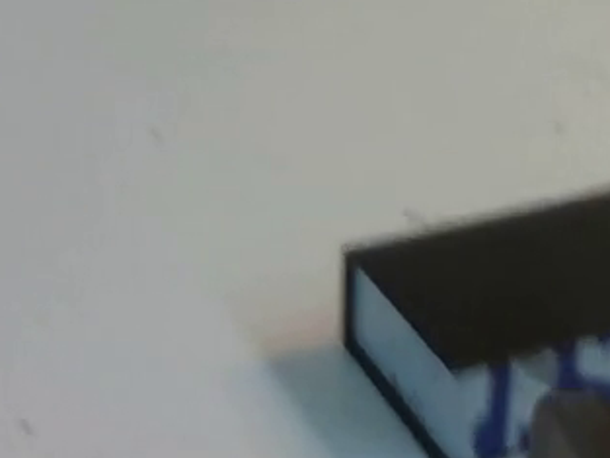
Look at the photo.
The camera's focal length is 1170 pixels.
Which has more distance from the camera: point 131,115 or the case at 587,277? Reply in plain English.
Of the case at 587,277 and point 131,115, the more remote from the camera is point 131,115.
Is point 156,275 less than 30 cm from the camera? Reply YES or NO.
NO
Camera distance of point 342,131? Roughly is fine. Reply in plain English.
Point 342,131 lies at roughly 51 cm from the camera.
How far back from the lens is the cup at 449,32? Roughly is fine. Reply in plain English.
The camera can't see the cup from here.
